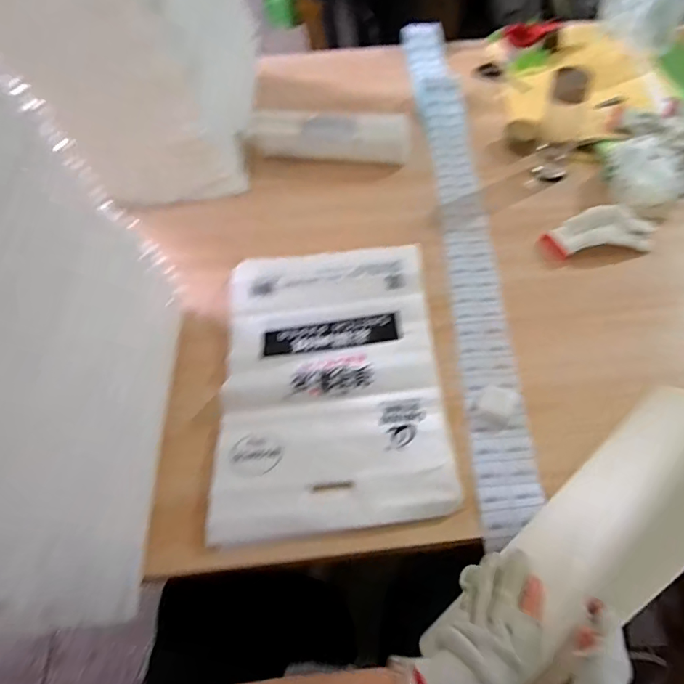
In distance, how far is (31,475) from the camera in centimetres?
47.3

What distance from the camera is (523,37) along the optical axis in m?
1.049

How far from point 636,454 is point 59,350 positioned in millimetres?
569

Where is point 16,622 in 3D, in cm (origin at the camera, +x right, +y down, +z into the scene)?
(-26.8, 23.8, 44.8)

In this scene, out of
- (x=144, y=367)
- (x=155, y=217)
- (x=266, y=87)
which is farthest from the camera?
(x=266, y=87)

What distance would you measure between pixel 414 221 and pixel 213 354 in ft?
1.365

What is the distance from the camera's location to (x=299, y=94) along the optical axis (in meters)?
1.150

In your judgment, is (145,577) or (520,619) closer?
(520,619)

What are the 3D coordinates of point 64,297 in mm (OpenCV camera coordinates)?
(-277, -46, 539)

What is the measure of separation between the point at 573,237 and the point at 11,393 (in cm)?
75.8

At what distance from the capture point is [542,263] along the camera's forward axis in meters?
0.737

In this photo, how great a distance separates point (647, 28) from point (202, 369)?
1170 mm

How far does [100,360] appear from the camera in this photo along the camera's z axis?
0.579m

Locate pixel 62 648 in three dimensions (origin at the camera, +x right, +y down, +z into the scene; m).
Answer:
(-0.661, 0.750, 1.275)

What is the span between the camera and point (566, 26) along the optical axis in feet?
3.350

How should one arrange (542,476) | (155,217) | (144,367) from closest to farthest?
(542,476)
(144,367)
(155,217)

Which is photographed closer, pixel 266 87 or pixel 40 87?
pixel 40 87

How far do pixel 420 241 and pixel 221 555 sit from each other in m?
0.565

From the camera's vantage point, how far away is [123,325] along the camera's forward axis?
62.5 centimetres

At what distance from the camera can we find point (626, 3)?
36.10 inches

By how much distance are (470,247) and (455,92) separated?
0.424 metres

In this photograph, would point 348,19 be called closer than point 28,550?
No

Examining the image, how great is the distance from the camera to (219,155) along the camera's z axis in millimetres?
927
